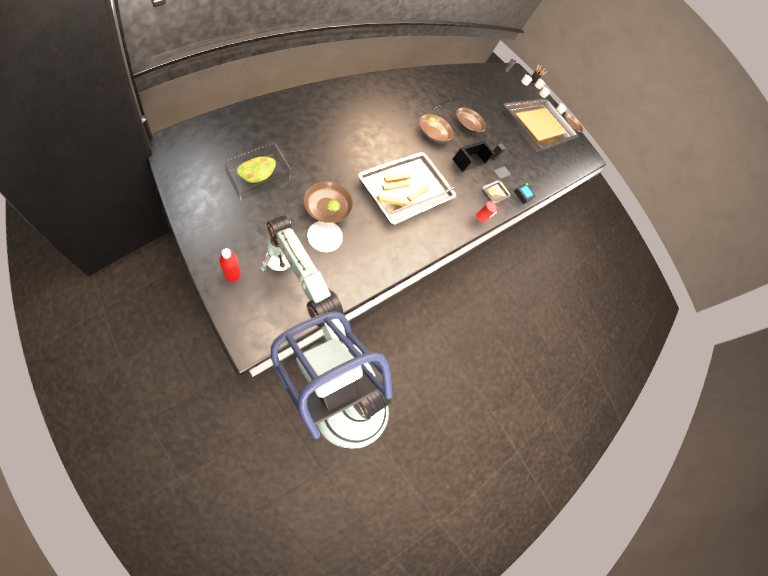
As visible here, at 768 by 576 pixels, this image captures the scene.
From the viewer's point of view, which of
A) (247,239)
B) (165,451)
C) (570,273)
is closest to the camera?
(247,239)

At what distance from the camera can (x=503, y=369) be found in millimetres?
2778

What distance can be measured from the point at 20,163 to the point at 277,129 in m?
1.504

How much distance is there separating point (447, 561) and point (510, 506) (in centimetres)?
71.3

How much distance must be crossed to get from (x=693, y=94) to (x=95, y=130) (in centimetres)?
656.0

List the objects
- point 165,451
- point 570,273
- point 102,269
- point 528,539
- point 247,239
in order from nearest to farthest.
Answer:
1. point 247,239
2. point 165,451
3. point 102,269
4. point 528,539
5. point 570,273

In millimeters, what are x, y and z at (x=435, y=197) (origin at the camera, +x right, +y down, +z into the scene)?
(307, -539, 1984)

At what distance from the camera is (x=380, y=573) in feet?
6.309

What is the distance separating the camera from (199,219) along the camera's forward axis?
1.540m

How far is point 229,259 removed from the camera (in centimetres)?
131.7

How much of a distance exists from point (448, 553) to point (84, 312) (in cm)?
336.4

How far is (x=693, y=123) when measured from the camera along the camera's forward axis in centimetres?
321.2

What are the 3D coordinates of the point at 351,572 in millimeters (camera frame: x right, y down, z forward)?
(-234, 2053, 1875)

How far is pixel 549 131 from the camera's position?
8.771 feet

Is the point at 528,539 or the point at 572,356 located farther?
the point at 572,356

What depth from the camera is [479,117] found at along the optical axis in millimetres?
2400

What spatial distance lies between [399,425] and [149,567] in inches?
87.63

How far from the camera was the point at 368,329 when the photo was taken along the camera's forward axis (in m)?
2.547

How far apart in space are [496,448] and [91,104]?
3481 mm

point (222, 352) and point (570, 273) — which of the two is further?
point (570, 273)

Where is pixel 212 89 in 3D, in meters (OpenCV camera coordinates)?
(-1.523, -1.762, 2.431)

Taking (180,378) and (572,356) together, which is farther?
(572,356)

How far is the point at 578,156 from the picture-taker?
9.180 ft
